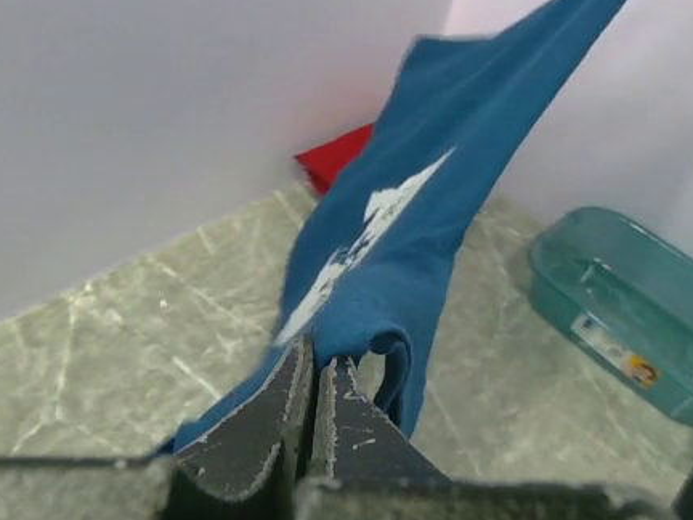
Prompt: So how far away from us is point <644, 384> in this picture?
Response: Around 0.835 m

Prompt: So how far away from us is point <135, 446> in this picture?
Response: Around 0.672 m

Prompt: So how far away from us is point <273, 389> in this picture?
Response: Around 0.110 m

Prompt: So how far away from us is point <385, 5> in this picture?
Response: Around 0.938 m

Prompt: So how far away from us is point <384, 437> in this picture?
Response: Around 0.088 m

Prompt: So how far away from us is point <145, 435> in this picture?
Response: Around 0.685 m

